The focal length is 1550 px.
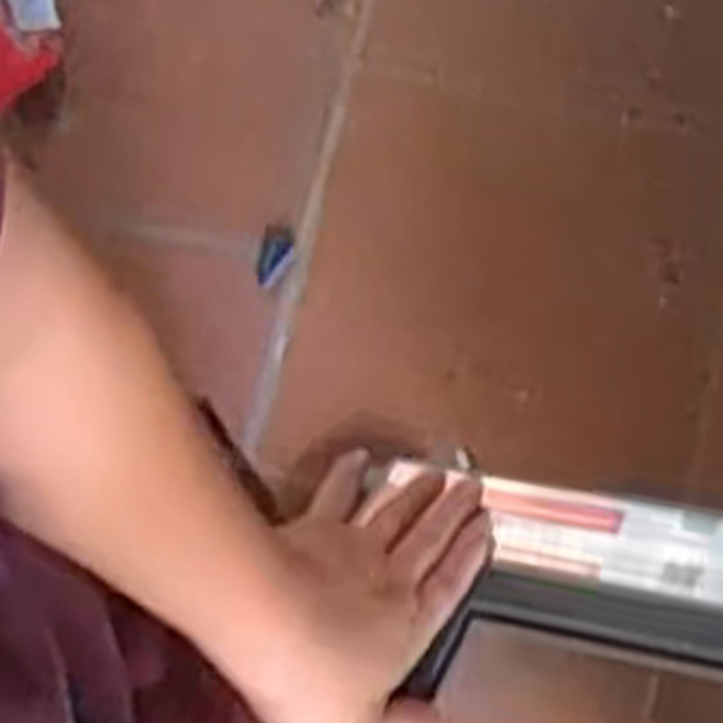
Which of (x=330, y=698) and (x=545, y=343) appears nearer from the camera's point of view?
(x=330, y=698)

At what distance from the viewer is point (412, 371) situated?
147.8 cm

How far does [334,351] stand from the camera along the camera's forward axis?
4.862 feet

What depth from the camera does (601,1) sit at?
1459 mm

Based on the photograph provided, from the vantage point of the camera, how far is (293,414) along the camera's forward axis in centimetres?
146.3

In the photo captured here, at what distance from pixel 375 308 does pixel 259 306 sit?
0.12 m

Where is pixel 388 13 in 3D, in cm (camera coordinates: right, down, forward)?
(2.6, -34.0, 150.4)

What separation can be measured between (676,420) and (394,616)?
0.78 m

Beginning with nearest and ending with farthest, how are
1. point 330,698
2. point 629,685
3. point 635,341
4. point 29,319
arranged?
point 29,319, point 330,698, point 629,685, point 635,341

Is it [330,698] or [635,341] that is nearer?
[330,698]

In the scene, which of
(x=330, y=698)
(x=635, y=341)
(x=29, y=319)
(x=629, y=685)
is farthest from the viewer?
(x=635, y=341)

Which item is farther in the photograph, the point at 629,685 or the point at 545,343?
the point at 545,343

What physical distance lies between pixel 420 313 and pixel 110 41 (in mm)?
394

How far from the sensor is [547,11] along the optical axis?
4.827 ft

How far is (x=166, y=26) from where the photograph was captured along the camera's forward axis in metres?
1.50

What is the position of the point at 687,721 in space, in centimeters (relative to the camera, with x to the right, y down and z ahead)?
(26.4, 29.1, 126.1)

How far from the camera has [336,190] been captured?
1.51 meters

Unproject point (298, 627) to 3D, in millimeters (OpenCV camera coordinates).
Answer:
(-26, 113, 677)

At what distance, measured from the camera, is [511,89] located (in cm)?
149.1

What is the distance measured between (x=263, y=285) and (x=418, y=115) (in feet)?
0.79

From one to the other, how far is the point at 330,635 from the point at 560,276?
84.7 centimetres

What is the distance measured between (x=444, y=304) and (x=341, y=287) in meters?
0.10

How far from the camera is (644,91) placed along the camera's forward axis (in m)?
1.46
